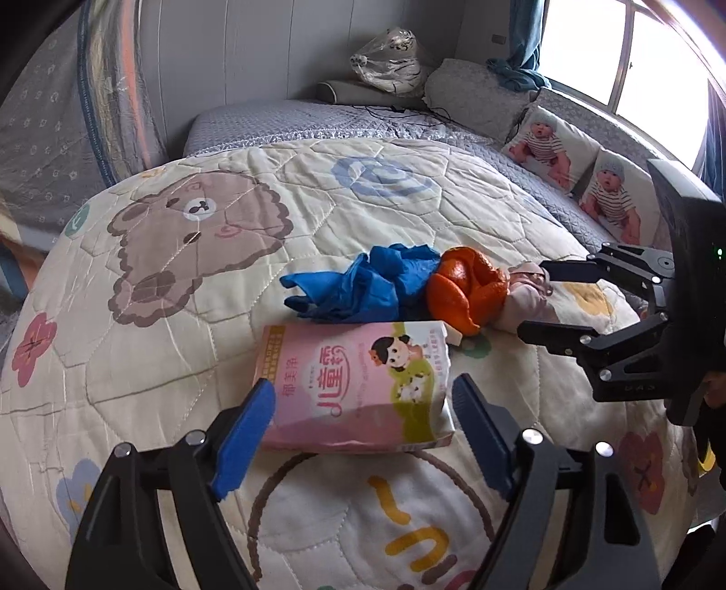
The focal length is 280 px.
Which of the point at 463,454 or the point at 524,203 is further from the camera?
the point at 524,203

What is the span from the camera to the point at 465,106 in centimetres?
131.5

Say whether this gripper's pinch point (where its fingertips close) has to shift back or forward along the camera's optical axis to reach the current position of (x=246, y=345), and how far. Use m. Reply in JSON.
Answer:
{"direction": "forward", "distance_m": 0.022}

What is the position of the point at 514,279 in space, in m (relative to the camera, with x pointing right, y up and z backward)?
(0.112, 0.022, -0.185)

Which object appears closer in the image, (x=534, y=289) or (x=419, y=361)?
(x=419, y=361)

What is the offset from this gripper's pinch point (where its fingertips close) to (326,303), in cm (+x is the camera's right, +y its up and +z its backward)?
(-1.8, 3.8, -0.7)

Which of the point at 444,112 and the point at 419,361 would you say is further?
the point at 444,112

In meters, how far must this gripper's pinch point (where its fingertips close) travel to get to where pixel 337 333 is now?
0.027

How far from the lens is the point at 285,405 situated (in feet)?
0.370

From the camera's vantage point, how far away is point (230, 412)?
85 mm

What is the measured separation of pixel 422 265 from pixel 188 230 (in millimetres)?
207

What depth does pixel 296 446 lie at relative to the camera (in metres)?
0.106

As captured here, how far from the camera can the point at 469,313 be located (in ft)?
0.532

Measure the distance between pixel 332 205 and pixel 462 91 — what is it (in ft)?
5.807

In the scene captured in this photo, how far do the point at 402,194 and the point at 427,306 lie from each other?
0.532ft

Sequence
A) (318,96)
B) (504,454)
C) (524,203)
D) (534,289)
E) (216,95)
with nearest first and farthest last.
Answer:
(504,454) < (534,289) < (524,203) < (216,95) < (318,96)

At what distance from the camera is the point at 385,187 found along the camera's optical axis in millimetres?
285

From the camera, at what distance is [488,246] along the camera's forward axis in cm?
23.7

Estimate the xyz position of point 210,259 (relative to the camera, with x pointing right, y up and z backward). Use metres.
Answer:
(-0.120, 0.039, -0.193)

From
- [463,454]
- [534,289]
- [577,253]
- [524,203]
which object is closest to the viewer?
[463,454]

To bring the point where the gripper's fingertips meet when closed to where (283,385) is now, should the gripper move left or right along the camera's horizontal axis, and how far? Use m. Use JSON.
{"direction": "left", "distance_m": 0.036}

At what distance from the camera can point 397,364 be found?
12.5cm

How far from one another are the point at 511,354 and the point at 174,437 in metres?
0.210

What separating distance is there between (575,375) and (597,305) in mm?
97

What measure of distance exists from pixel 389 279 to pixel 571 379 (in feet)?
0.493

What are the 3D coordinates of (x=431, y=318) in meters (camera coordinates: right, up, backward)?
(0.042, -0.006, -0.169)
